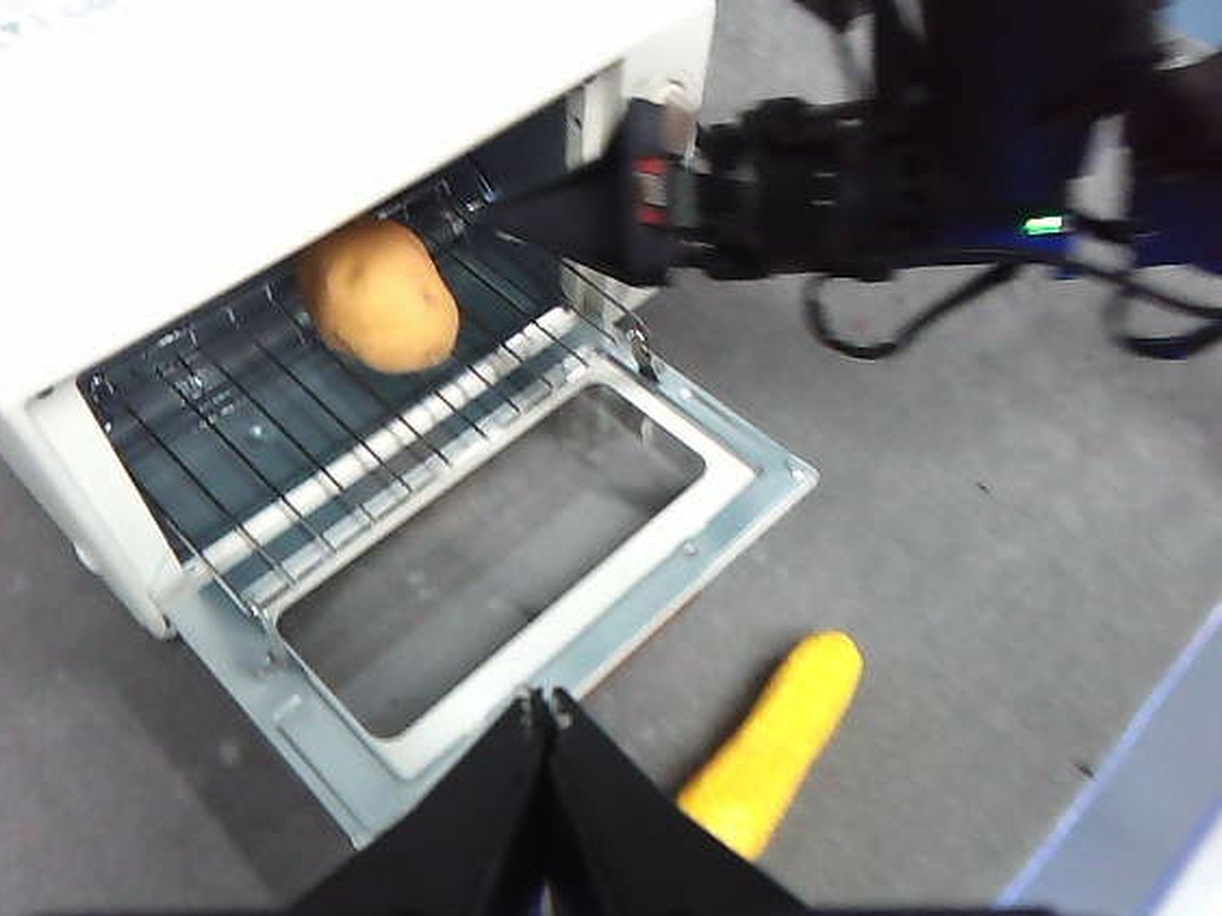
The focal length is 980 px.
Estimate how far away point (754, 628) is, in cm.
51.8
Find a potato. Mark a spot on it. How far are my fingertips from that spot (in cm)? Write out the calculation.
Where the fingertips would meet: pixel (551, 759), depth ≈ 12.3 cm
Potato: pixel (380, 304), depth ≈ 45.1 cm
Forward = object depth - fingertip depth = 45.1 - 12.3 = 32.8 cm
Right of the fingertips ≈ -7.5 cm
Down from the fingertips ≈ -12.9 cm
Total distance = sqrt(forward^2 + right^2 + down^2) = sqrt(32.8^2 + (-7.5)^2 + (-12.9)^2) = 36.0 cm
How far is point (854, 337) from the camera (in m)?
0.64
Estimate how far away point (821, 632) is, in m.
0.52
